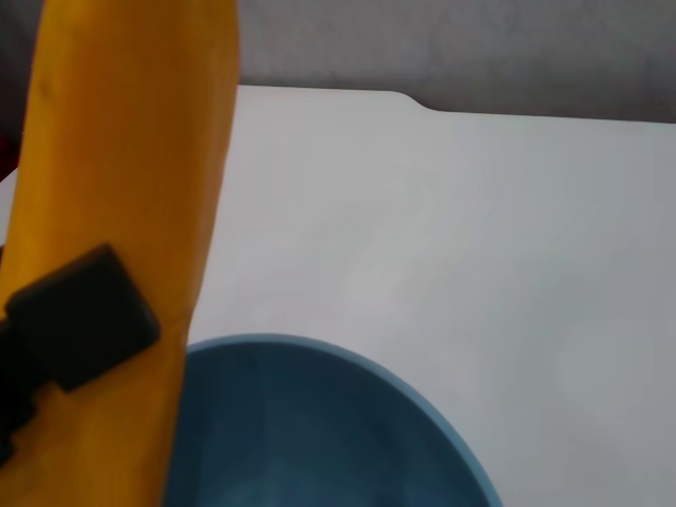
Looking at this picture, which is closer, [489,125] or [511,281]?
[511,281]

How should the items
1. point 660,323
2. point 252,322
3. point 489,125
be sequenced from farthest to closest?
point 489,125, point 252,322, point 660,323

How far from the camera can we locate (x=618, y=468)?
0.279m

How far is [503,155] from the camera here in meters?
0.433

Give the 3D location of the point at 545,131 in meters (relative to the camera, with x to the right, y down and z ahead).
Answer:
(0.136, -0.084, 0.438)

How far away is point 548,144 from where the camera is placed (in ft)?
1.406

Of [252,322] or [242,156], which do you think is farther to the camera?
[242,156]

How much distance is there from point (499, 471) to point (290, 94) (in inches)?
15.18

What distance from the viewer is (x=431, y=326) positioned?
35.1 centimetres

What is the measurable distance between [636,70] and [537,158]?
84mm

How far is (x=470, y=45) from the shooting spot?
1.499 feet

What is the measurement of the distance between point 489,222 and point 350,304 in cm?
10.0

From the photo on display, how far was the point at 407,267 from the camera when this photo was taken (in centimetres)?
38.5

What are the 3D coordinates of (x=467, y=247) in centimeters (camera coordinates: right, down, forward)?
(7.3, -0.4, 38.4)

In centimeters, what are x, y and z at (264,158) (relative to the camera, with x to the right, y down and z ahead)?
(-6.4, -7.6, 50.8)

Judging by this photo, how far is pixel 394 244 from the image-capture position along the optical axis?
1.314 ft

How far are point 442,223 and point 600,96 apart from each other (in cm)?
15.2

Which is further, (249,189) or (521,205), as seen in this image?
(249,189)

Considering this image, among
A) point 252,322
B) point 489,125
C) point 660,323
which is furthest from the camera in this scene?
point 489,125

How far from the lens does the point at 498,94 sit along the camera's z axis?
0.482 meters

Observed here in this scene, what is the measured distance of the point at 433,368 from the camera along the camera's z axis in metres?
0.334

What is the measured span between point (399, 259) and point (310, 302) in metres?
0.061
